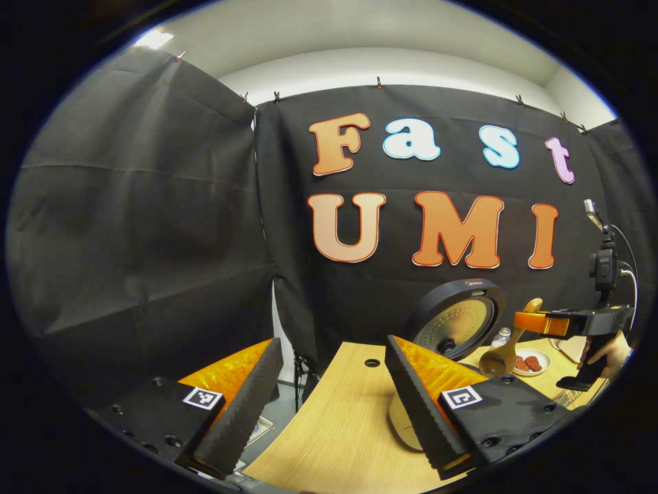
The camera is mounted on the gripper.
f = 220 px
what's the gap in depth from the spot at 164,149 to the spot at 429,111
roughly 8.6 inches

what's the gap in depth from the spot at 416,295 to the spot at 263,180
roughly 7.9 inches

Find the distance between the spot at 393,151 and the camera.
roughly 31.0 inches

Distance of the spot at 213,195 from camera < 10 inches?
no

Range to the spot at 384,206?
roughly 32.6 inches

